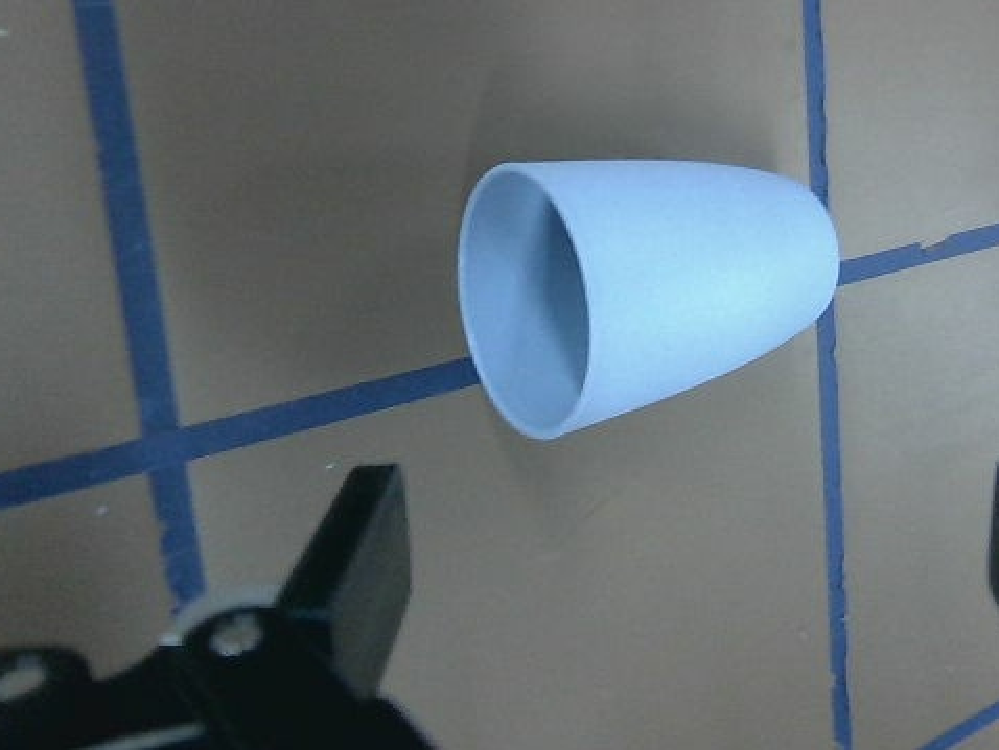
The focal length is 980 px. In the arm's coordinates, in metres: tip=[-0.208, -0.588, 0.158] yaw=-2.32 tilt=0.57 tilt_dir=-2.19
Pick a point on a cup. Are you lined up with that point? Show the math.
Cup: pixel (621, 283)
Where the gripper would land: (384, 314)
Gap right in the image ~ 0.040 m
Gap up in the image ~ 0.016 m
Image right, in the arm's axes = (cos(yaw), sin(yaw)) = (cos(-2.32), sin(-2.32)) = (-0.681, -0.732)
Image up, in the arm's axes = (-sin(yaw), cos(yaw)) = (0.732, -0.681)
Move = gap right * image right + gap up * image up = 0.040 * (-0.681, -0.732) + 0.016 * (0.732, -0.681) = (-0.016, -0.040) m
New position = tip + move = (-0.208, -0.588) + (-0.016, -0.040) = (-0.224, -0.628) m
Distance to move = sqrt((-0.016)**2 + (-0.040)**2) = 0.043 m
Lined up (within 0.02 m)? 0.043 >= 0.02, so no
